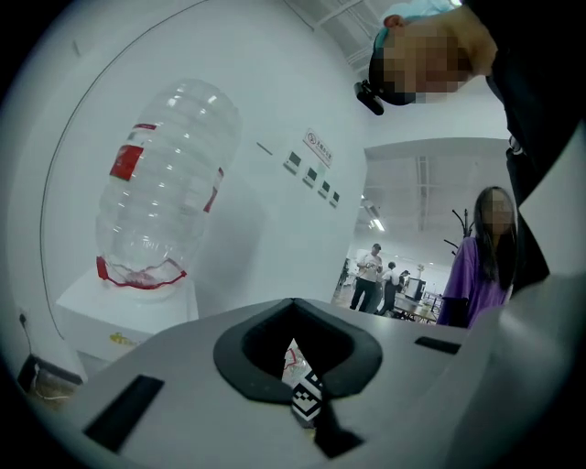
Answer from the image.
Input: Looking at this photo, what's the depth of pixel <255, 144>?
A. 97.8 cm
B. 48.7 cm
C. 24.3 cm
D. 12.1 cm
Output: B
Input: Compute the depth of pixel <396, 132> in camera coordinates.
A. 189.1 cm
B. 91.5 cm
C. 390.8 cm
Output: B
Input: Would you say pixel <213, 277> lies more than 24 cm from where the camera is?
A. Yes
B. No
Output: A
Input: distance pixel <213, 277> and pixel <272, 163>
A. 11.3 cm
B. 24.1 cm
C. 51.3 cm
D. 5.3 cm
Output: C
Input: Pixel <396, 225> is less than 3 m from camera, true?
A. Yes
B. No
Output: B
